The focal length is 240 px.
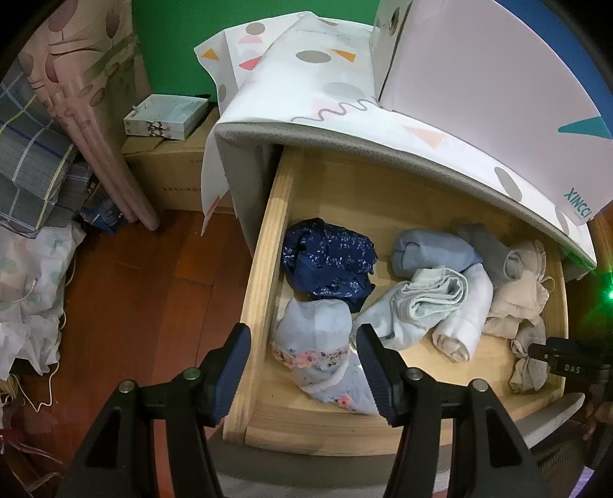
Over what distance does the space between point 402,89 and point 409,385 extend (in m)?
0.154

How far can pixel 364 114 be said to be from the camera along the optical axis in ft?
0.395

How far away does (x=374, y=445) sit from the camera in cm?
11.6

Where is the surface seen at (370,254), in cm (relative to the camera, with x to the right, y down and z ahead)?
(5.9, -0.8, 20.1)

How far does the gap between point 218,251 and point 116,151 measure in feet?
1.142

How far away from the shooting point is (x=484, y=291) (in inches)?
7.35

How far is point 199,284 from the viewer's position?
0.529 m

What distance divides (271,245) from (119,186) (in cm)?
43.7

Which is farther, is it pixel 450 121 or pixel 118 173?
pixel 118 173

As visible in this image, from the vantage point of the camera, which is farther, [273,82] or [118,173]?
[118,173]

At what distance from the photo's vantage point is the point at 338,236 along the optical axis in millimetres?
206

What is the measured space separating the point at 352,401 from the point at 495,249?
0.204 m

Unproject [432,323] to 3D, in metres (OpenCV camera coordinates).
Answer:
(0.109, 0.050, 0.172)

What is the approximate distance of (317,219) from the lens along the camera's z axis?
0.213 meters

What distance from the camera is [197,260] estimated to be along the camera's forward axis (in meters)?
0.549

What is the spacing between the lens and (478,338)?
0.592ft

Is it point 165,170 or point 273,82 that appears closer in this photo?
point 273,82
